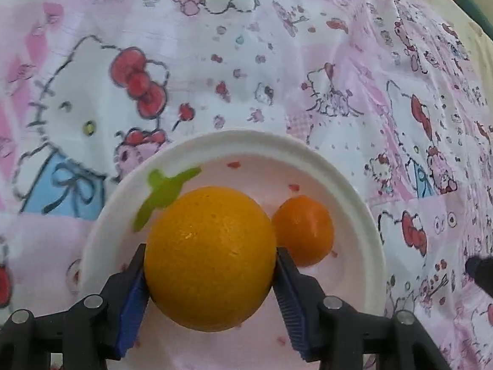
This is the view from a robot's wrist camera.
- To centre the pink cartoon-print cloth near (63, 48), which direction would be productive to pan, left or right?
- left
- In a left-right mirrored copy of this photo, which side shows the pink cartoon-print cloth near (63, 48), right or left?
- right
